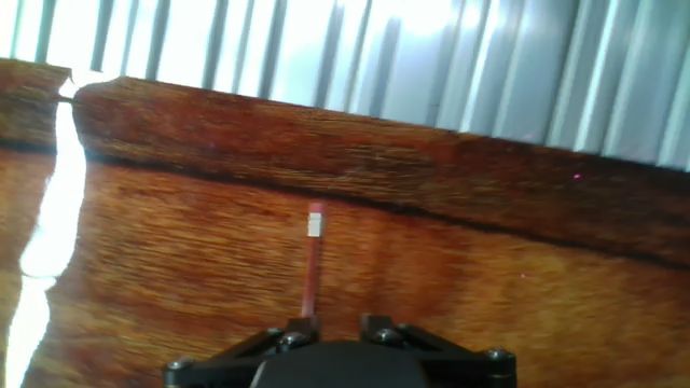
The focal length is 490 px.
Input: What's the distance from my viewpoint to the point at 583,128?
Options: 6 in | 13 in | 3 in
Output: 13 in
Input: How far back from the lens is the point at 143,294?
Options: 7 in | 14 in | 28 in
Output: 14 in
Input: Estimate the true distance between the point at 116,202 and the point at 143,294.
Options: 3 in | 4 in
Output: 3 in
Input: Looking at this photo, what's the depth of the point at 551,46?
Options: 20 in | 43 in | 13 in | 29 in
Output: 13 in
